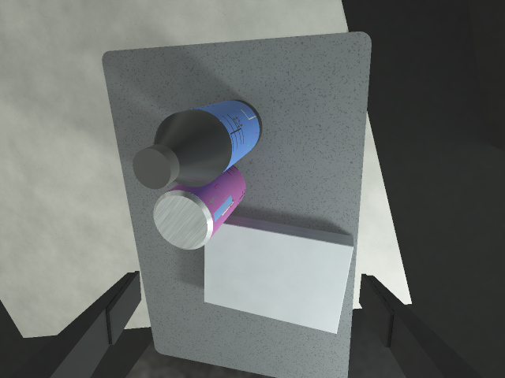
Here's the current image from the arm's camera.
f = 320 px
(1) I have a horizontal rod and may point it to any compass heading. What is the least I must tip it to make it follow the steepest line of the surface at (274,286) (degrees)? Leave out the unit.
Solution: 0
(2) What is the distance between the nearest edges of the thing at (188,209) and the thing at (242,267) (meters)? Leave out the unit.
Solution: 0.01
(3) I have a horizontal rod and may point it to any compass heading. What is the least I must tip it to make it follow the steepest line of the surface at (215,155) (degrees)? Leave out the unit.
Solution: 62
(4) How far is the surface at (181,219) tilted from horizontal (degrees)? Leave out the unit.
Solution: 0
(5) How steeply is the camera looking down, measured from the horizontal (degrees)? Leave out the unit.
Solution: 65
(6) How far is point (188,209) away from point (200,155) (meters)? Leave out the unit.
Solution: 0.08
